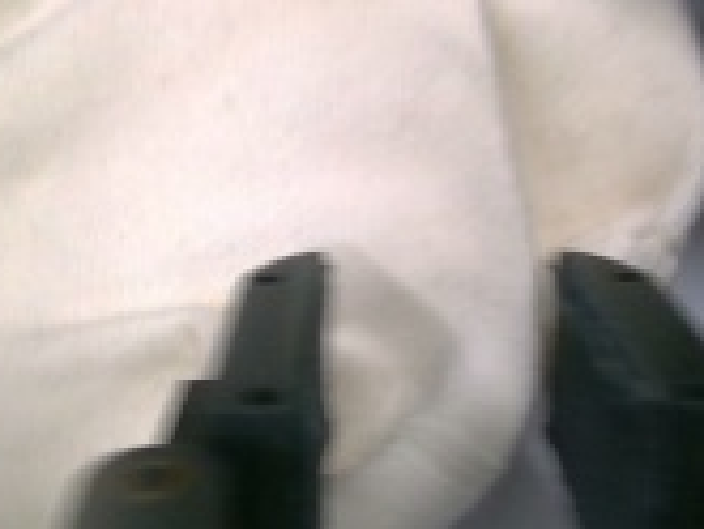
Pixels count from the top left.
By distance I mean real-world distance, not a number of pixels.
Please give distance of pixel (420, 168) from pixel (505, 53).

2.3 centimeters

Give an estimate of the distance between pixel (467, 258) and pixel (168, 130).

3.9 centimeters

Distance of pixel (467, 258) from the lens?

9.8 centimeters

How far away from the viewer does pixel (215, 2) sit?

11.3 centimeters

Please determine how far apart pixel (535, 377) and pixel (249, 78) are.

4.8 centimeters

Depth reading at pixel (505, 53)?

11.4 centimeters

